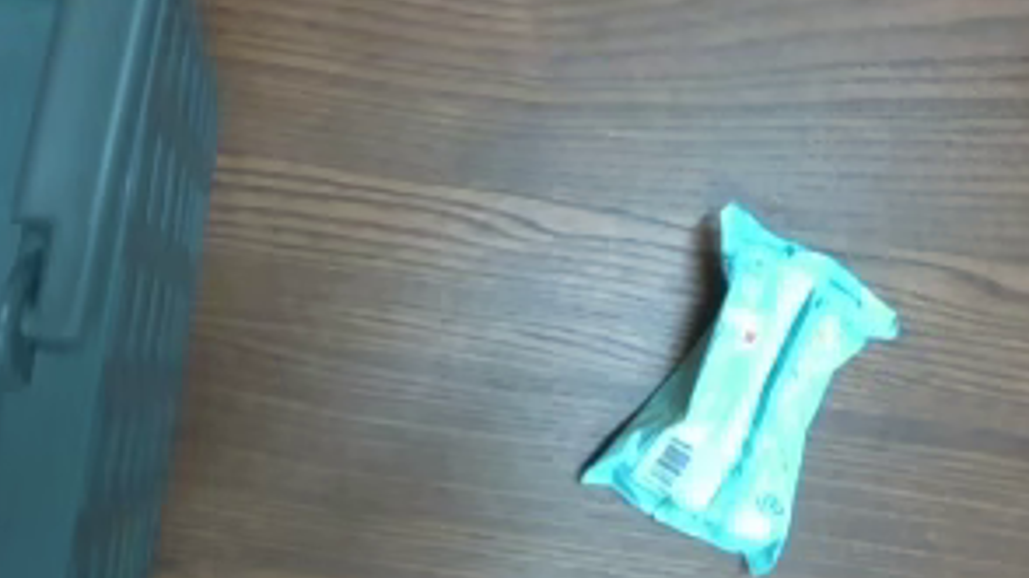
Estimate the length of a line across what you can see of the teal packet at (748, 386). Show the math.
Real size ≈ 12.2 cm
Endpoints: (675, 527), (819, 254)
Size in the image = √((819 - 675)² + (527 - 254)²) = 309 px
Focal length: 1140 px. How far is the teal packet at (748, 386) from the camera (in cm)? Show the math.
Distance from the camera = focal length · real size / size in the image = 1140 · 12.2 / 309 = 45.0 cm
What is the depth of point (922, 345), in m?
0.48
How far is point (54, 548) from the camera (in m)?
0.20
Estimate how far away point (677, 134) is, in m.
0.49
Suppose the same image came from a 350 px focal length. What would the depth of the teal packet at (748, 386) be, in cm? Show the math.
Distance from the camera = focal length · real size / size in the image = 350 · 12.2 / 309 = 13.8 cm
